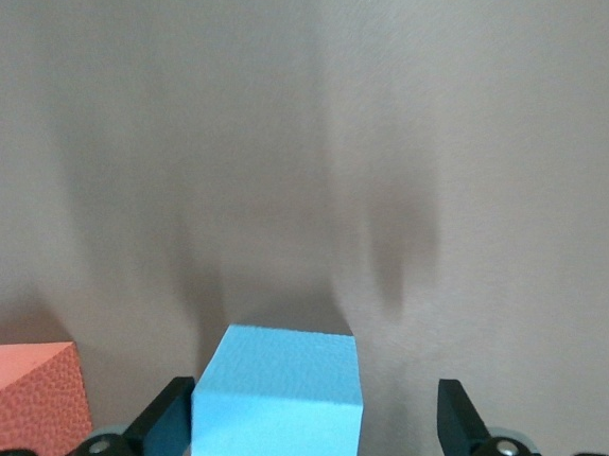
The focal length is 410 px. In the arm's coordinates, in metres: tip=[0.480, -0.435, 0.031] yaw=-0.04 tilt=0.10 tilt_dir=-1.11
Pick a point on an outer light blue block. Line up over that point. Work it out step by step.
Outer light blue block: at (278, 414)
Spot straight below the gripper: (317, 402)
Offset right in the image ≈ -0.012 m
Offset up in the image ≈ 0.011 m, ignoring height (the point only appears below the landing spot because of the viewpoint)
Image right, in the arm's axes = (cos(yaw), sin(yaw)) = (cos(-0.04), sin(-0.04)) = (0.999, -0.040)
Image up, in the arm's axes = (-sin(yaw), cos(yaw)) = (0.040, 0.999)
Move = offset right × image right + offset up × image up = -0.012 × (0.999, -0.040) + 0.011 × (0.040, 0.999) = (-0.012, 0.011) m
Goal = tip + move = (0.480, -0.435) + (-0.012, 0.011) = (0.468, -0.424) m
Distance to move = √((-0.012)² + 0.011²) = 0.016 m
Lined up already (within 0.02 m)? 0.016 < 0.02, so yes
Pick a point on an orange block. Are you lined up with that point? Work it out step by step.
Orange block: at (37, 396)
Spot straight below the gripper: (317, 402)
Offset right in the image ≈ -0.115 m
Offset up in the image ≈ 0.002 m
Image right, in the arm's axes = (cos(yaw), sin(yaw)) = (cos(-0.04), sin(-0.04)) = (0.999, -0.040)
Image up, in the arm's axes = (-sin(yaw), cos(yaw)) = (0.040, 0.999)
Move = offset right × image right + offset up × image up = -0.115 × (0.999, -0.040) + 0.002 × (0.040, 0.999) = (-0.115, 0.007) m
Goal = tip + move = (0.480, -0.435) + (-0.115, 0.007) = (0.365, -0.428) m
Distance to move = √((-0.115)² + 0.007²) = 0.115 m
Lined up (within 0.02 m)? 0.115 ≥ 0.02, so no
